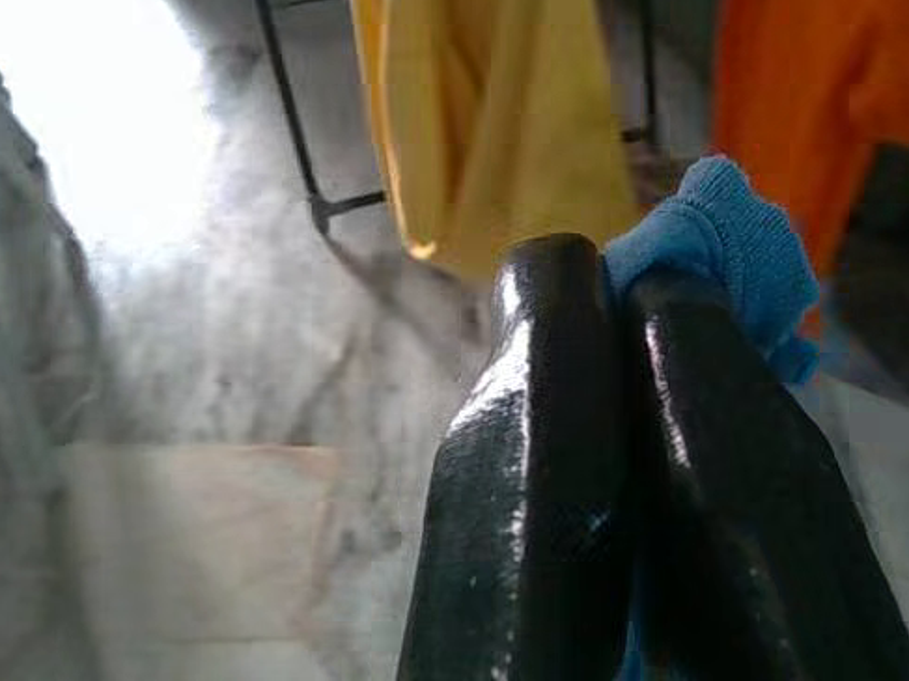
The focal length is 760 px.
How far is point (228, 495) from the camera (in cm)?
83.1
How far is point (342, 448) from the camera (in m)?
0.86
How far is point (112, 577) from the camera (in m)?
0.78
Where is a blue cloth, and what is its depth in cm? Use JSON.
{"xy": [725, 243], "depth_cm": 9.0}
